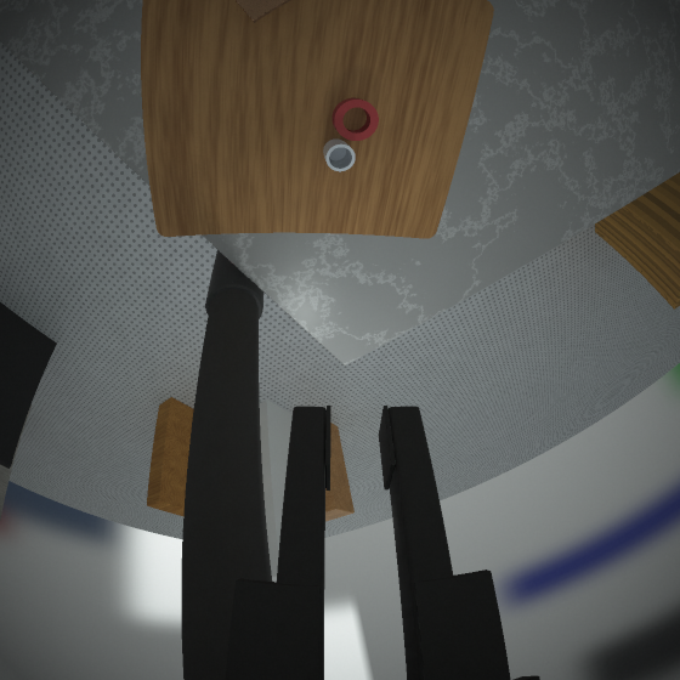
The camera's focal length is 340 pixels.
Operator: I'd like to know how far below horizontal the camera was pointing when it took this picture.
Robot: 43 deg
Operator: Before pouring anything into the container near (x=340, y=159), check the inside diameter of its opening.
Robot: 3 centimeters
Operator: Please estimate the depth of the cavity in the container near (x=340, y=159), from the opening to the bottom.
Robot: 3 centimeters
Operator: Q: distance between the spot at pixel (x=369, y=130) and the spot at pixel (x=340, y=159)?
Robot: 5 centimeters
